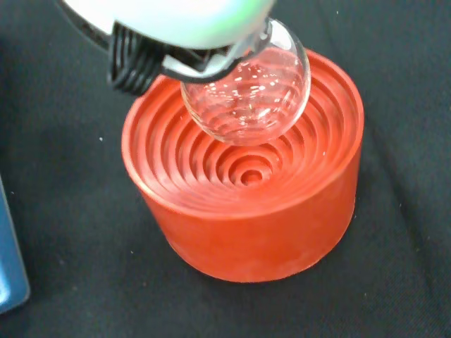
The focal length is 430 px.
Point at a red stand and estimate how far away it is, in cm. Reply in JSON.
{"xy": [246, 204], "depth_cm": 15.3}
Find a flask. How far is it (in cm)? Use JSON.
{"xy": [246, 95], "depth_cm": 15.0}
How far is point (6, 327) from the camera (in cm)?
18.4
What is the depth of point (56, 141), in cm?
24.3
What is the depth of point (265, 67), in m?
0.146
